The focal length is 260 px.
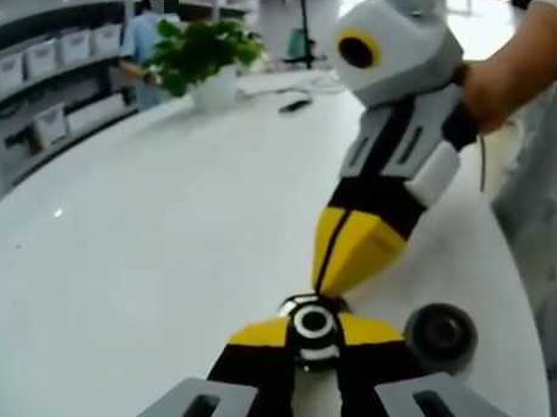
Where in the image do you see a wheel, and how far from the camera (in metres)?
(314, 324), 0.124 metres

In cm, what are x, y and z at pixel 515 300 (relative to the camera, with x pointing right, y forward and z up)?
(15.9, 11.4, -6.7)

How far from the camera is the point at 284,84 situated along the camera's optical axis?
3.317ft

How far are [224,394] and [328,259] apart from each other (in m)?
0.091

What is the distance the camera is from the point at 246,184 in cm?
29.9

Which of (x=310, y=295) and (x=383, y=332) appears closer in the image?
(x=383, y=332)

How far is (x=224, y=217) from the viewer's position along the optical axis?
0.248 m

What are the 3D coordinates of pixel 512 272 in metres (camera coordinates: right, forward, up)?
(0.173, 0.132, -0.051)

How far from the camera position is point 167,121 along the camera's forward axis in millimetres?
721

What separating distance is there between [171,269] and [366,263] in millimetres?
152

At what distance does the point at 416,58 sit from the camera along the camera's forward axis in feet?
0.341

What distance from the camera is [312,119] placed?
19.77 inches

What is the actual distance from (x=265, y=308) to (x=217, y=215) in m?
0.122

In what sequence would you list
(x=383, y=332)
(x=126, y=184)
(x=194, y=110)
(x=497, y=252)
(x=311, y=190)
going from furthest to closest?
(x=194, y=110) → (x=126, y=184) → (x=311, y=190) → (x=497, y=252) → (x=383, y=332)

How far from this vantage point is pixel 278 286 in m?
0.170

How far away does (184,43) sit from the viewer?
0.567 metres

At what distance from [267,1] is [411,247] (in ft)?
17.081

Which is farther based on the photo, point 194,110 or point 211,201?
point 194,110
